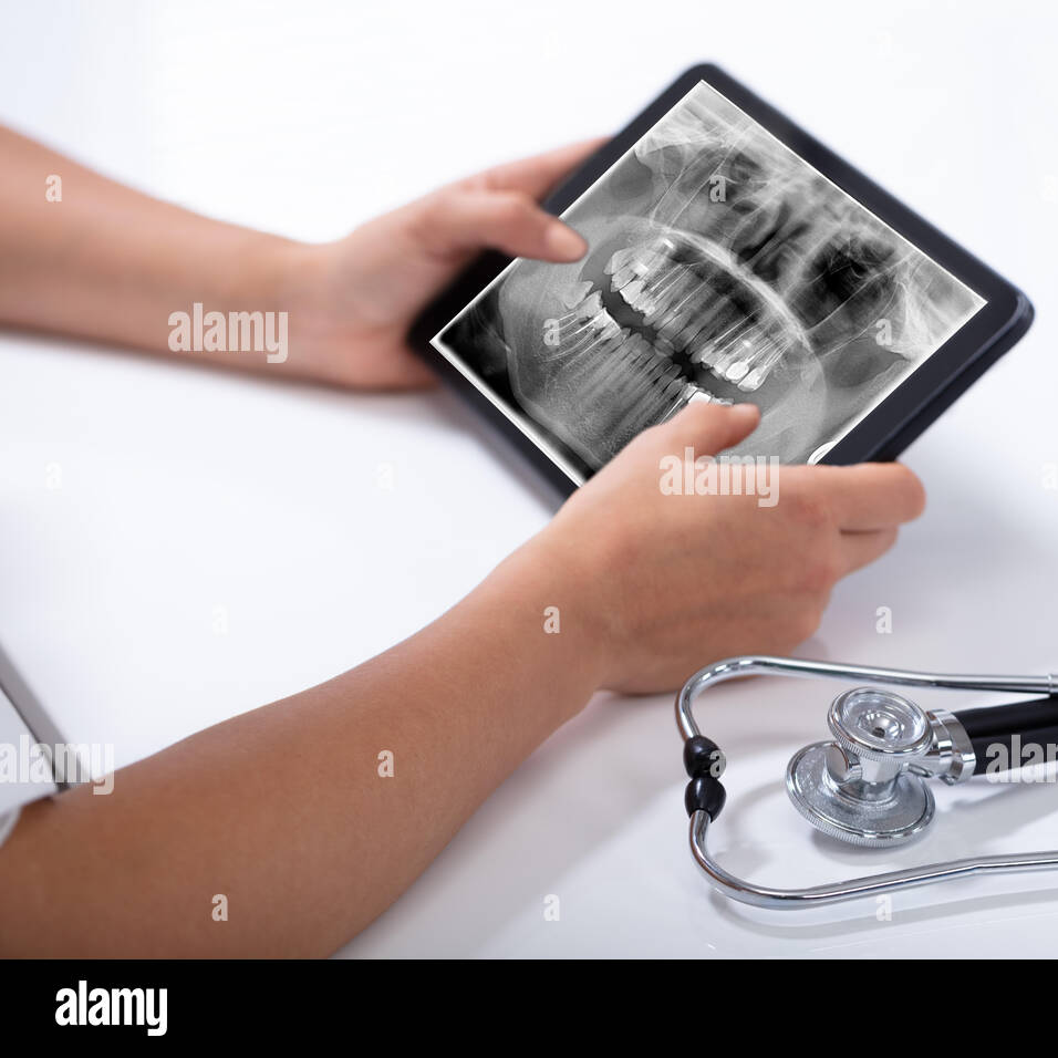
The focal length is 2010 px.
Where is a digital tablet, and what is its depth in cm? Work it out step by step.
Pixel: (721, 298)
Endpoints: (418, 320), (1010, 286)
Span in pixels = sqrt((1010 - 418)^2 + (320 - 286)^2) = 593 px
Actual span ≈ 21.3 cm
Distance from the camera = focal length * actual span / span in pixels = 2010 * 21.3 / 593 = 72.2 cm
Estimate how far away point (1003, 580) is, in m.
0.718
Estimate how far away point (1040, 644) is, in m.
0.691
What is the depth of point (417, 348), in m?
0.758
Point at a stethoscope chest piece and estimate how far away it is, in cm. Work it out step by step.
Pixel: (867, 770)
Endpoints: (840, 839), (893, 694)
Span in pixels = sqrt((893 - 840)^2 + (839 - 694)^2) = 154 px
Actual span ≈ 4.6 cm
Distance from the camera = focal length * actual span / span in pixels = 2010 * 4.6 / 154 = 60.0 cm
